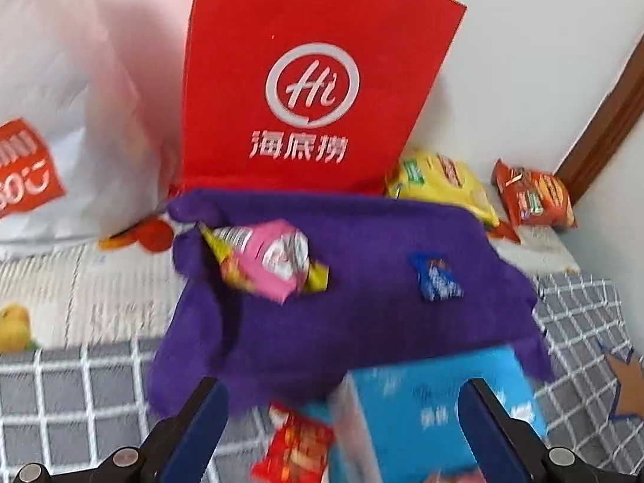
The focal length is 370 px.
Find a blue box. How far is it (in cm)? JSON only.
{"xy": [439, 426], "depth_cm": 22.4}
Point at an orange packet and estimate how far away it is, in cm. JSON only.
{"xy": [534, 195], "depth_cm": 55.1}
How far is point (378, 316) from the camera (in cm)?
34.2
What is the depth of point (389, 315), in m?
0.34
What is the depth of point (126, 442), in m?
0.20
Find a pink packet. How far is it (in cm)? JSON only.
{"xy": [266, 257], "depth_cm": 26.2}
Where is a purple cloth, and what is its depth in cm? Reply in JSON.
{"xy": [349, 290], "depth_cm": 35.2}
